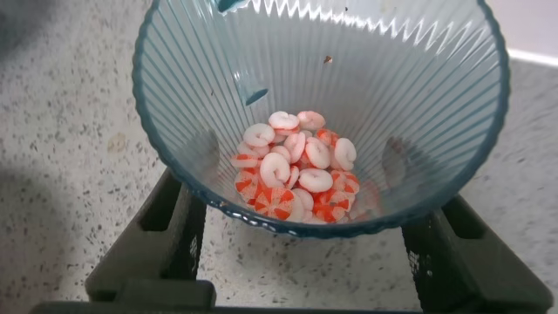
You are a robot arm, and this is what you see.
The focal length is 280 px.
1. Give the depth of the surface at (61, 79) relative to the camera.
Around 20.3 centimetres.
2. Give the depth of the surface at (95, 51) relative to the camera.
Around 21.0 centimetres.
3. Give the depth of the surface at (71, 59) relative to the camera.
Around 20.9 centimetres.
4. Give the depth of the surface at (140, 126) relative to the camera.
Around 18.8 centimetres.
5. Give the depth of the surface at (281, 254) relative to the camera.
Around 15.7 centimetres.
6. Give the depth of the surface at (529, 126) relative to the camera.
Around 18.1 centimetres.
